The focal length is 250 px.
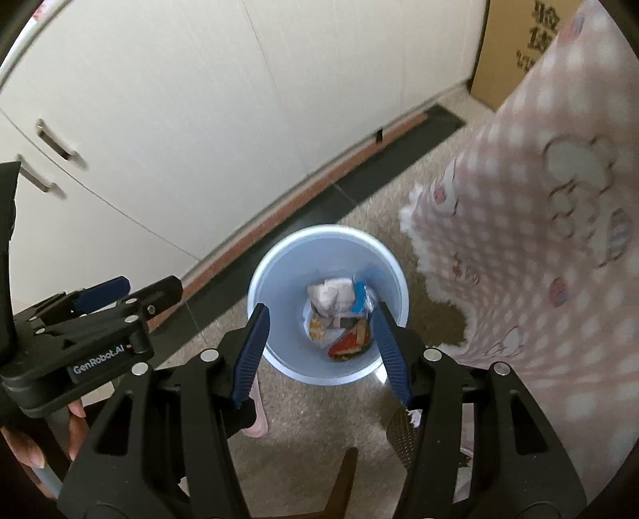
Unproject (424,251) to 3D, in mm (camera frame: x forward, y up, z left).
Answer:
(339, -6, -150)

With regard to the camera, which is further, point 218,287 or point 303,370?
point 218,287

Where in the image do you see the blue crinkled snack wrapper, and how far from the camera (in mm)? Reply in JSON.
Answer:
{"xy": [361, 300], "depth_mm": 542}

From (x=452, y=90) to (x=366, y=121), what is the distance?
1.670 feet

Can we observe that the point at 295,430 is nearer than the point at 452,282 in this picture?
No

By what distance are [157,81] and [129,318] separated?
35.2 cm

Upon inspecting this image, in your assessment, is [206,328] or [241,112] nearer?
[241,112]

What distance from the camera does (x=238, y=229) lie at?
646 millimetres

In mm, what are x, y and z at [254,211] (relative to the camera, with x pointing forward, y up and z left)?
(631, 94, 177)

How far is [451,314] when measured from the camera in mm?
538

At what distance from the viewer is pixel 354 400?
510mm

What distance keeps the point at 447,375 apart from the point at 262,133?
0.504 metres

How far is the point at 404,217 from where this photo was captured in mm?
325

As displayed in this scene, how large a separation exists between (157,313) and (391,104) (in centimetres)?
75.2

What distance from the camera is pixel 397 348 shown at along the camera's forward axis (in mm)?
81

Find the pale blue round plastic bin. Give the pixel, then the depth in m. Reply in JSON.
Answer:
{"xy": [280, 280], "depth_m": 0.443}

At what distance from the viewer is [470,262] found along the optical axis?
0.258m

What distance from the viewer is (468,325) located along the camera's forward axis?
0.312 metres

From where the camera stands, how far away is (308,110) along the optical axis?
480 mm

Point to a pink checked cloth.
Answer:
(539, 240)
